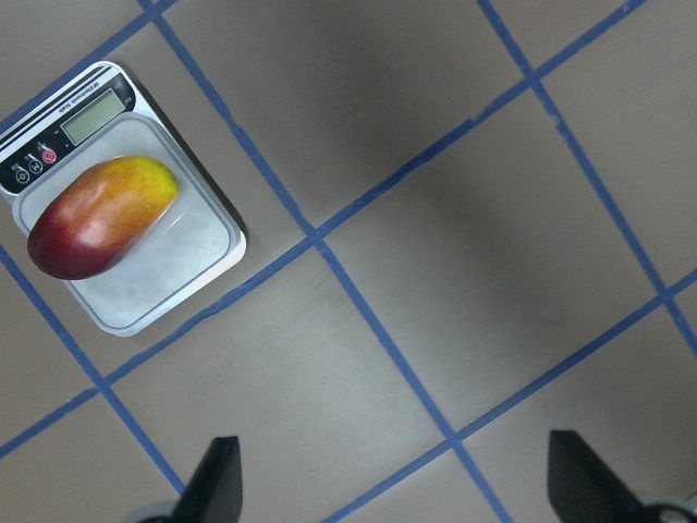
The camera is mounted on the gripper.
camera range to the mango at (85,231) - 367 mm
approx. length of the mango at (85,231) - 116 mm
